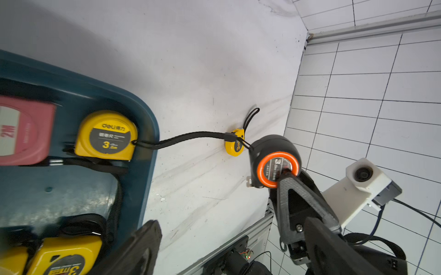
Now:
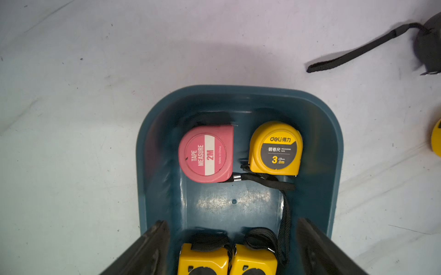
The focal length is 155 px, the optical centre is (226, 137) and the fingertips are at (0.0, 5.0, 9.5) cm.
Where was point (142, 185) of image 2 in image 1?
out of view
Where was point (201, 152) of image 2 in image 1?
out of view
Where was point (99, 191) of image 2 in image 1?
out of view
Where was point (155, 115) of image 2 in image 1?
out of view
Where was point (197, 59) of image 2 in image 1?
out of view
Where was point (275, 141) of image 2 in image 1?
[108, 128]
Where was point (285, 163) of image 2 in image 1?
[118, 149]
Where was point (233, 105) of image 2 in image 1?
[60, 83]
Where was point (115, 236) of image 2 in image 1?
out of view
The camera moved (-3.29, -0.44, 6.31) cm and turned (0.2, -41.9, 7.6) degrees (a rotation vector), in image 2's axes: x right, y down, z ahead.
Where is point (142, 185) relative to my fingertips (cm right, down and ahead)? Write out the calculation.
In image 1: out of view, so can't triangulate
Estimated depth ≈ 11.4 cm
Right of the camera ≈ -6.2 cm
Down from the camera ≈ 3.3 cm
From the fingertips = (right, down, depth) - fingertips = (-6.2, 3.3, 11.4) - (0.0, 5.0, 9.5) = (-6.2, -1.7, 1.9) cm
Between the fingers? no
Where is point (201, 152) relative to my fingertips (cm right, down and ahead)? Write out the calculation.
In image 1: out of view, so can't triangulate
Estimated depth ≈ 15.4 cm
Right of the camera ≈ -2.5 cm
Down from the camera ≈ 1.3 cm
From the fingertips = (right, down, depth) - fingertips = (-2.5, 1.3, 15.4) - (0.0, 5.0, 9.5) = (-2.5, -3.7, 5.9) cm
Between the fingers? no
